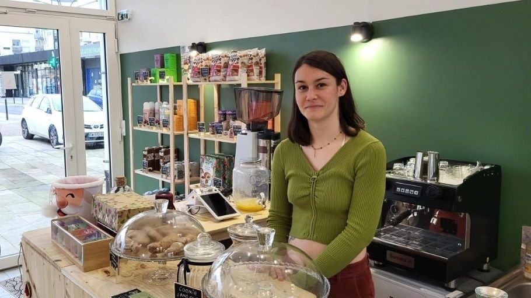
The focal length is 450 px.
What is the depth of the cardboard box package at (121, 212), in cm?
194.7
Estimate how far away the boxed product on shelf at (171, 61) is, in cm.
414.1
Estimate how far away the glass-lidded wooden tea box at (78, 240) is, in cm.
183.2
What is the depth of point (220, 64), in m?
3.45
